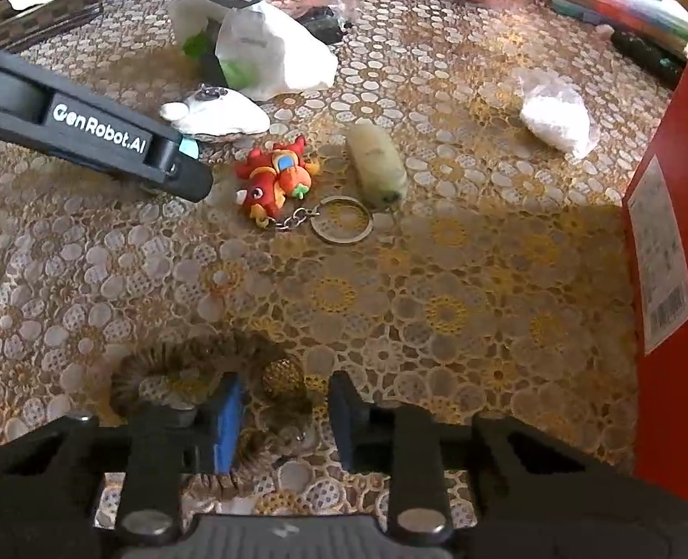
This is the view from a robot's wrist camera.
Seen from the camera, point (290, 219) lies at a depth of 21.9 centimetres.
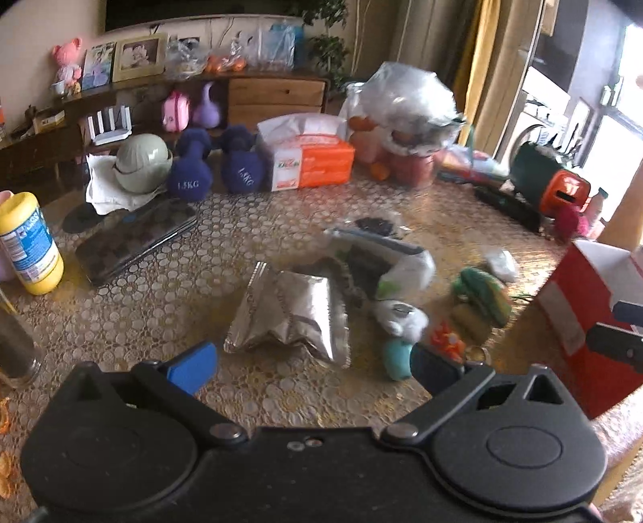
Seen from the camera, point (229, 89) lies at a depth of 125.0 centimetres.
